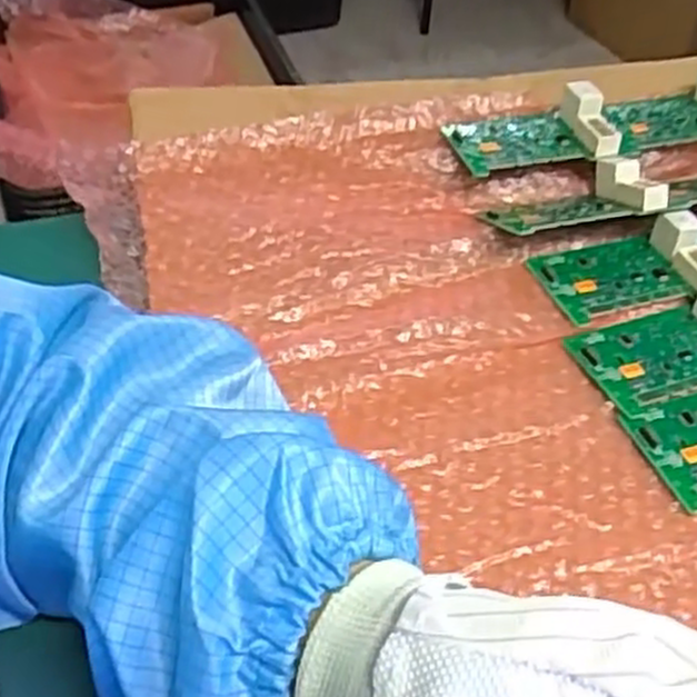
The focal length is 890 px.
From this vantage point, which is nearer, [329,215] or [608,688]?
[608,688]

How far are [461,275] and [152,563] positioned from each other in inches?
10.96

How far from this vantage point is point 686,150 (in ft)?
1.83

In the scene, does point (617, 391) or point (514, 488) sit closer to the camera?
point (514, 488)

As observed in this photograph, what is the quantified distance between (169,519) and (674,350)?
0.968 ft

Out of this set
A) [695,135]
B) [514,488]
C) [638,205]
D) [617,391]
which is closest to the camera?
[514,488]

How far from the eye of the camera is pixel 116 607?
251 millimetres

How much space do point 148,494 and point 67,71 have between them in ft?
4.92

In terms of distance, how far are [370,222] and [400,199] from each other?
0.127 feet

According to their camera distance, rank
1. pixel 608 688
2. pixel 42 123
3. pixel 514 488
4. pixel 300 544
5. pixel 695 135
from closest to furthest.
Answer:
pixel 608 688
pixel 300 544
pixel 514 488
pixel 695 135
pixel 42 123

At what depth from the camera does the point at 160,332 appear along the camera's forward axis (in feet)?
1.05

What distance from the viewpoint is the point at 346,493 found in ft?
0.83

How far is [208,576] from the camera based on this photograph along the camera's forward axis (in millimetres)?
240

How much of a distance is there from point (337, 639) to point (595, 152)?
0.39m

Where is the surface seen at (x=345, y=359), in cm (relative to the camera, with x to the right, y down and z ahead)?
(-0.1, 0.5, 41.6)

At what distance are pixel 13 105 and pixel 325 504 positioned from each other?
1358 millimetres

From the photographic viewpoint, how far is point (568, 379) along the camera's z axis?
0.44 m

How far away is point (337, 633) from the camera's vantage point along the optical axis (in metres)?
0.22

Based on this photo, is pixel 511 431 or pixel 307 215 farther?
pixel 307 215

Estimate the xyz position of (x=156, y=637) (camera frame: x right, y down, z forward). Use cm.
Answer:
(-5.4, 8.2, 25.3)

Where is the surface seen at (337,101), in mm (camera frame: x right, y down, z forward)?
(-6, -151, 551)

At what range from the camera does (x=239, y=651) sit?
0.23 m

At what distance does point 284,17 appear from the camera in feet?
7.60
